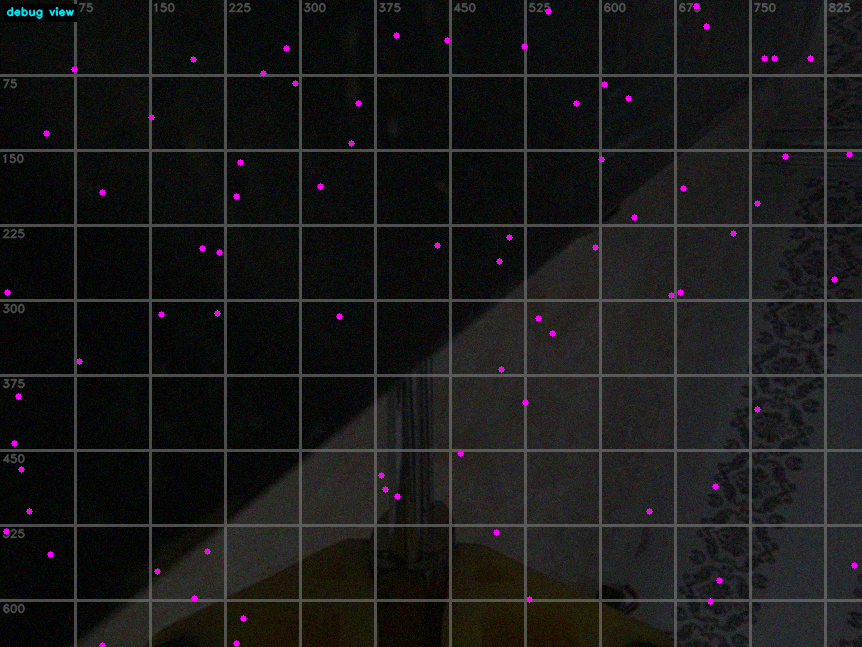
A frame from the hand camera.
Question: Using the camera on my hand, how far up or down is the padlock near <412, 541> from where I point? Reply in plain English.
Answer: Shift 11mm up to line up.

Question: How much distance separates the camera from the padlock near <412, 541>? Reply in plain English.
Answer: Close to 85mm.

